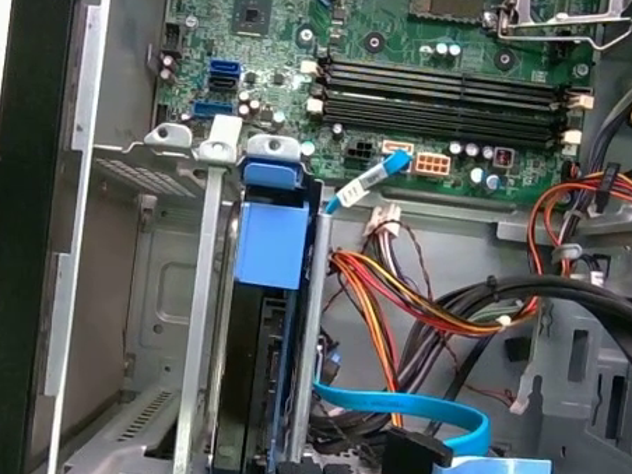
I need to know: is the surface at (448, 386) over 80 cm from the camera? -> no
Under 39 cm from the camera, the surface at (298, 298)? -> yes
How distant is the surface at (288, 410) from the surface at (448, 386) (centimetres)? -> 17.3
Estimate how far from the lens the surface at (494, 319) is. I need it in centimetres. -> 29.5
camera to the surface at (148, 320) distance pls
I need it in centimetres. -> 32.8
